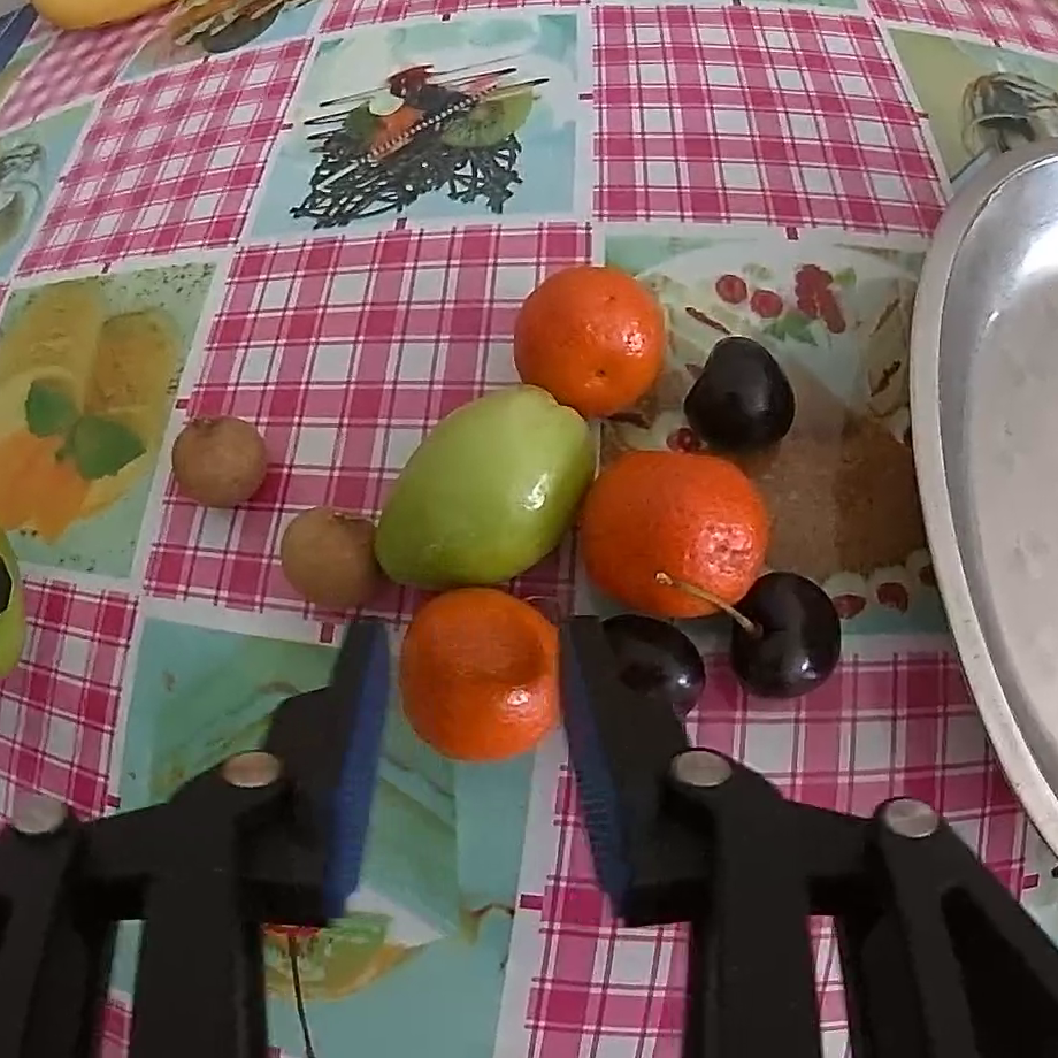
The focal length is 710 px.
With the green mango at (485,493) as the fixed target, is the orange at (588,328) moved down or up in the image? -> Down.
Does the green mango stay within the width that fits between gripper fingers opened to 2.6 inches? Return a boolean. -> True
